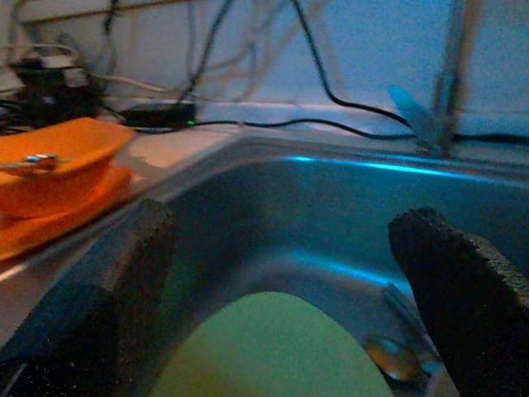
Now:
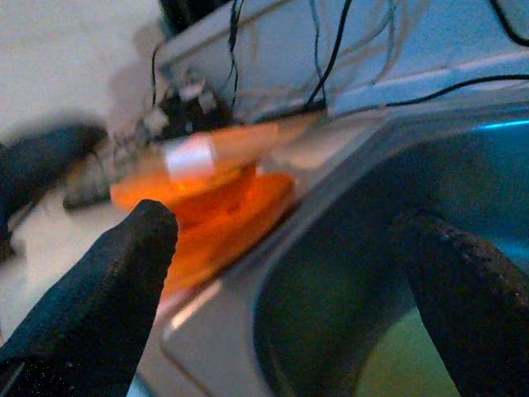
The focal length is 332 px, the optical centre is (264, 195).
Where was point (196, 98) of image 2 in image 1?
[61, 72]
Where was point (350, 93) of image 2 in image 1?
[217, 105]
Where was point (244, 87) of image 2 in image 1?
[118, 73]
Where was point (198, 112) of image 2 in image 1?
[62, 87]
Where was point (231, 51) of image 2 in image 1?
[108, 33]
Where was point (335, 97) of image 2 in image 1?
[203, 104]
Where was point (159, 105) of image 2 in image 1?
[13, 67]
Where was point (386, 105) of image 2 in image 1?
[244, 123]
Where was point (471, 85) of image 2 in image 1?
[309, 123]
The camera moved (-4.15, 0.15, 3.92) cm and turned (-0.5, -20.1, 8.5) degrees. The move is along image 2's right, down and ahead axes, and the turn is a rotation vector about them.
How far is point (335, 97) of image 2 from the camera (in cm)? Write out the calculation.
Same point in image 1: (203, 104)
Lens distortion: small
With the camera's turn undone = (203, 104) rotated by (0.5, 20.1, -8.5) degrees = (307, 103)
Shift in x = 307 - 335 = -28 px
Pixels from centre = 307 - 264 = 43 px
Depth = (focal length * move right - pixels from centre * move ahead) / shift = (332 * (-4.15) - 43 * 3.92) / (-28) = (-1377.8 - 168.56) / (-28) = -1546.36 / (-28) = 55.2 cm
